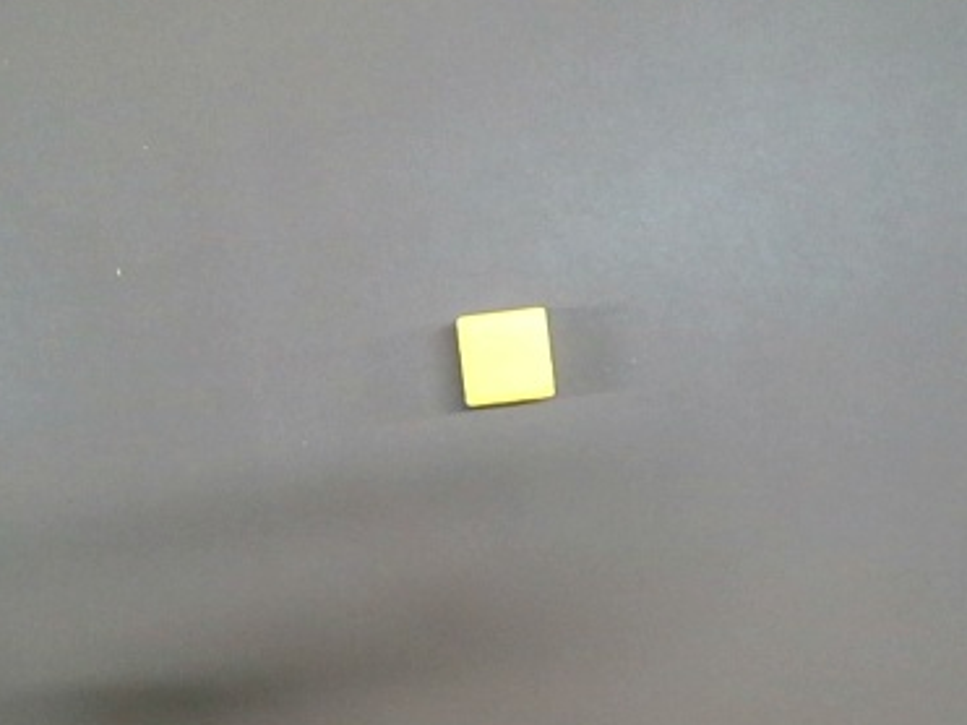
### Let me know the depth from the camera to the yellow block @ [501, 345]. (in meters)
Maybe 0.572 meters.

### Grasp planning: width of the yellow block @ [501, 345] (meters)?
My estimate is 0.049 meters.

